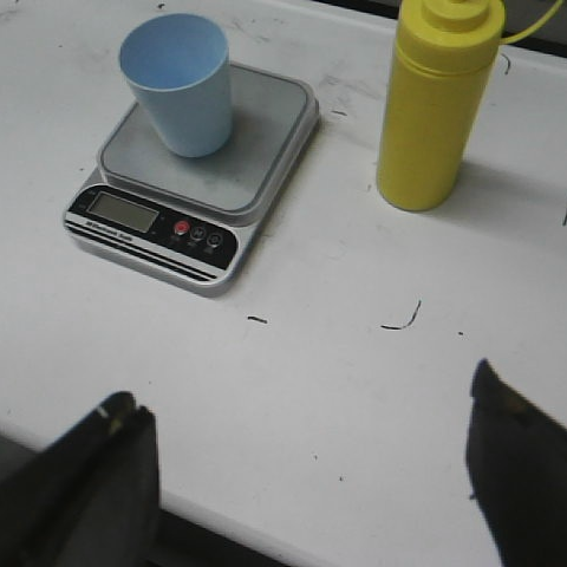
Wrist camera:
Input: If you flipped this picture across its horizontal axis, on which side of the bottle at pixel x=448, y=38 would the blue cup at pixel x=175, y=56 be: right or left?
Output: Left
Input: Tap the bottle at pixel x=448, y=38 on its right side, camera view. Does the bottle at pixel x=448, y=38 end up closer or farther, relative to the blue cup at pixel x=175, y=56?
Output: Closer
